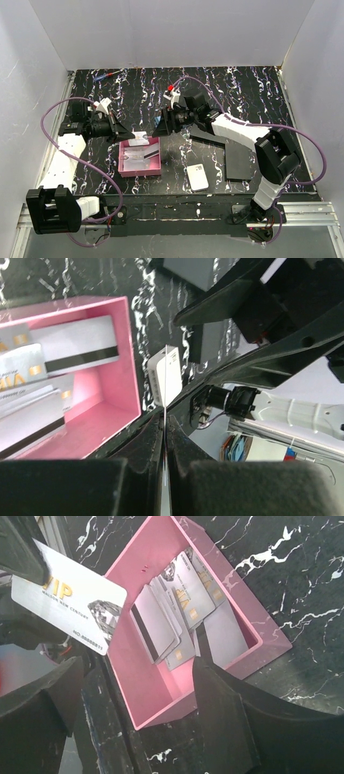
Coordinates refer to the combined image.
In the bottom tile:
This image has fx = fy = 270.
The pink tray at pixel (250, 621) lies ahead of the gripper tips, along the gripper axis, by 43 mm.
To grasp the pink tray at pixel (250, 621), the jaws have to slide right.
